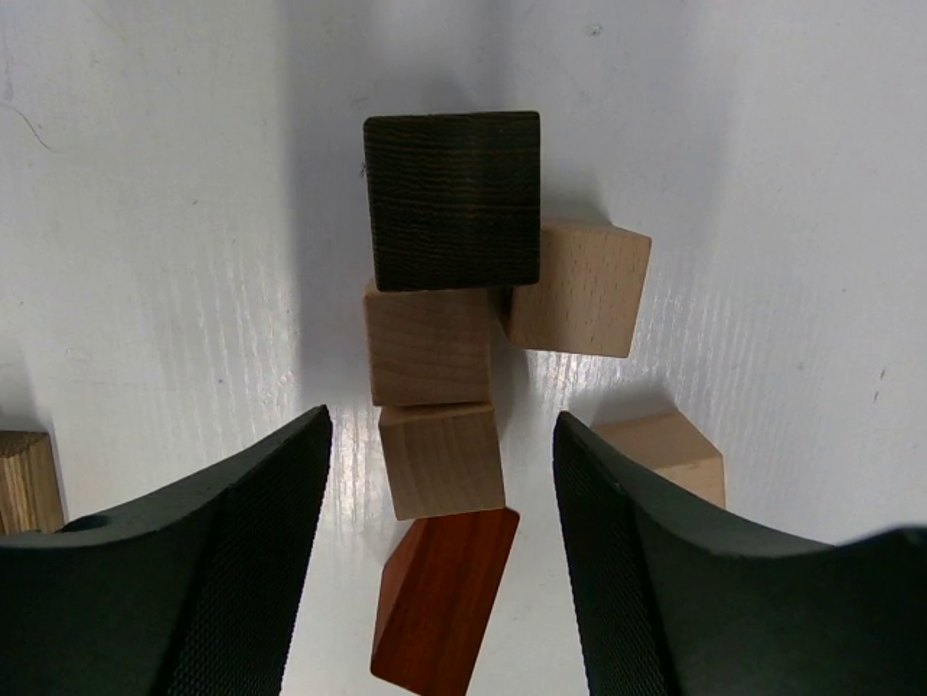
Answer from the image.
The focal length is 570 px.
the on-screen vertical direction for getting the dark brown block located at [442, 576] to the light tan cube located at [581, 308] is up
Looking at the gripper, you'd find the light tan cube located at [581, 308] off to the right in this shot.
